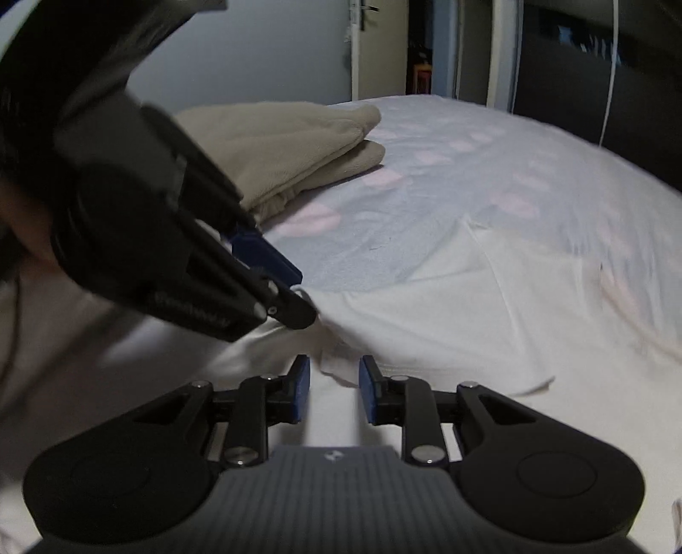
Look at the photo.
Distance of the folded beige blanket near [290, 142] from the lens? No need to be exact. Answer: It's 0.34 meters away.
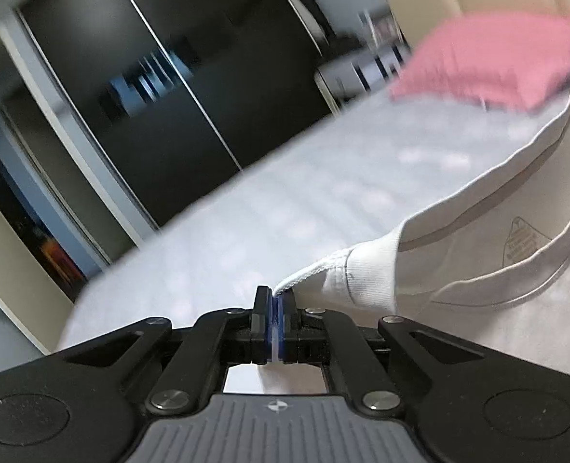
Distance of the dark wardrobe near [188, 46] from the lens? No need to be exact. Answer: It's 1.89 meters away.
